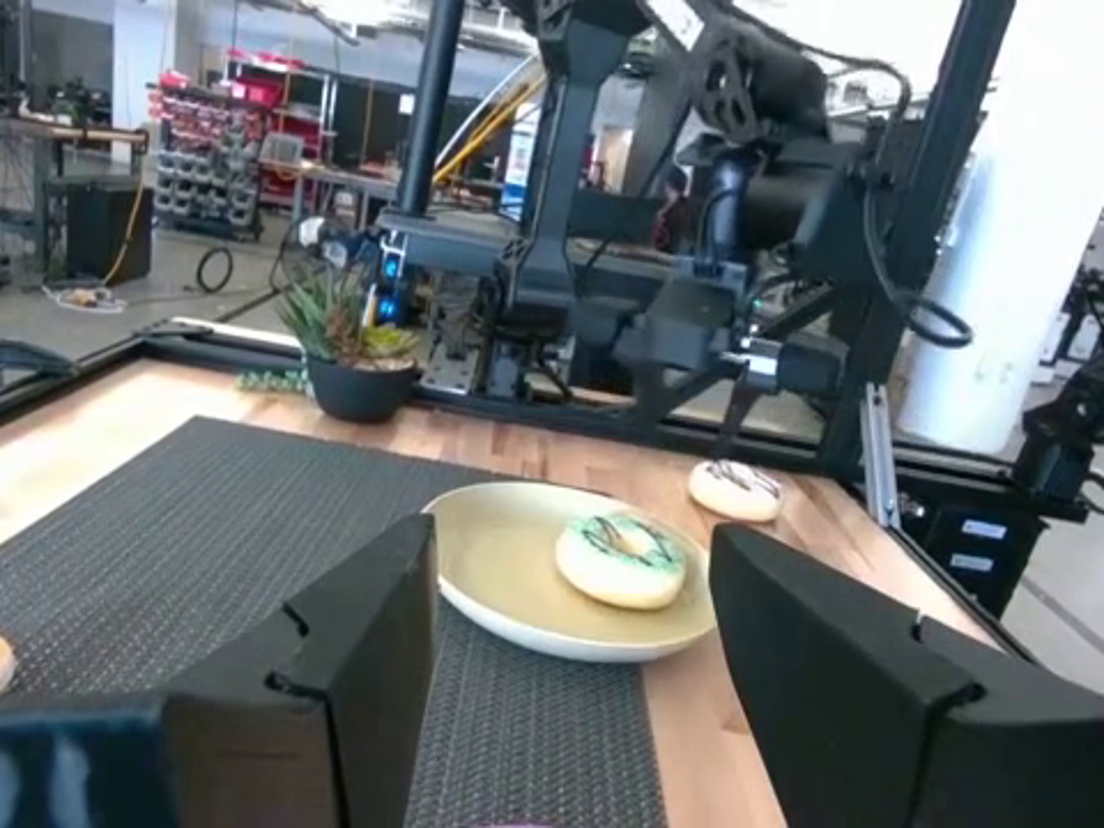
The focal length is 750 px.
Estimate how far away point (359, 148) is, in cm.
399.4
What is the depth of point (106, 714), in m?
0.035
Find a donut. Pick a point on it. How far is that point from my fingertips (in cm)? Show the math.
Where the fingertips would meet: pixel (586, 552), depth ≈ 11.0 cm
Donut: pixel (624, 560), depth ≈ 43.7 cm
Forward = object depth - fingertip depth = 43.7 - 11.0 = 32.7 cm
Right of the fingertips ≈ 5.3 cm
Down from the fingertips ≈ 6.2 cm
Total distance = √(forward² + right² + down²) = √(32.7² + 5.3² + 6.2²) = 33.7 cm
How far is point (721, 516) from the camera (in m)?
0.597
